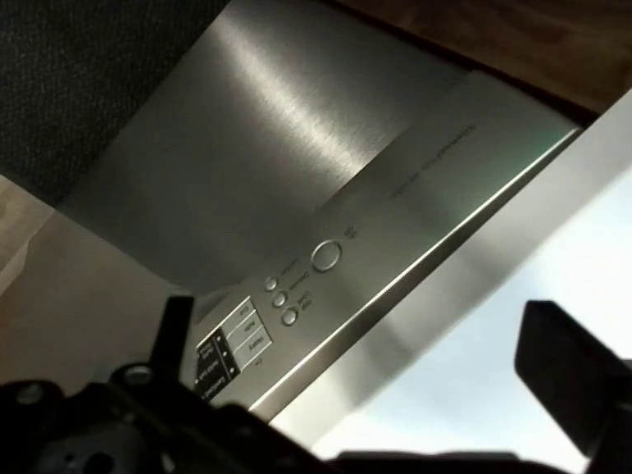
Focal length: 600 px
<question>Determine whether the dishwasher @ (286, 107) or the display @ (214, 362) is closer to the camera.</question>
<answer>display</answer>
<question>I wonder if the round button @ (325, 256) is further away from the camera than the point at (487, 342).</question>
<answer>yes</answer>
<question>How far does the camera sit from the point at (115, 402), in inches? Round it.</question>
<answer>4</answer>
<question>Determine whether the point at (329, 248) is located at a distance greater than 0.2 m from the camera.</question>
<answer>yes</answer>
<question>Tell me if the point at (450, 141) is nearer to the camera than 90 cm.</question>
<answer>yes</answer>
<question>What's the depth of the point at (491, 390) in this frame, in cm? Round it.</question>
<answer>31</answer>
